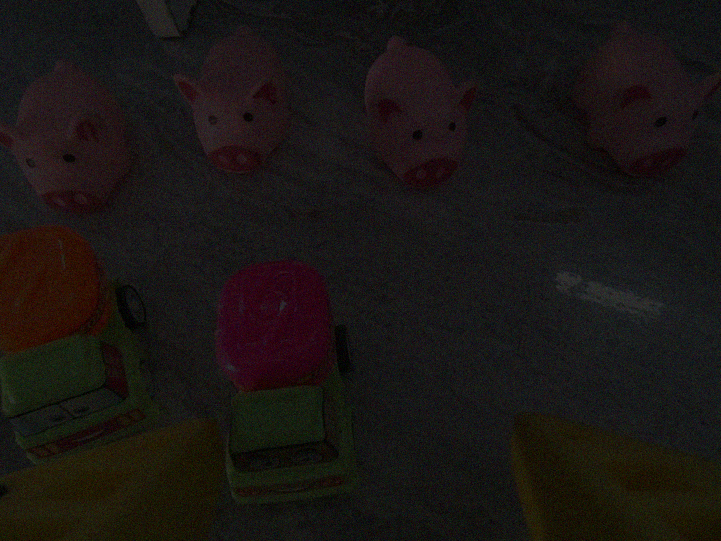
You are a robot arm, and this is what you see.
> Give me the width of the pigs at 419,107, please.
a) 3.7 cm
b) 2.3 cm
a) 3.7 cm
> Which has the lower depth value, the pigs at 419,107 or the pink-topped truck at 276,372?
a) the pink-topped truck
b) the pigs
a) the pink-topped truck
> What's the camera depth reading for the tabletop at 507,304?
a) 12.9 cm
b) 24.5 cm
a) 12.9 cm
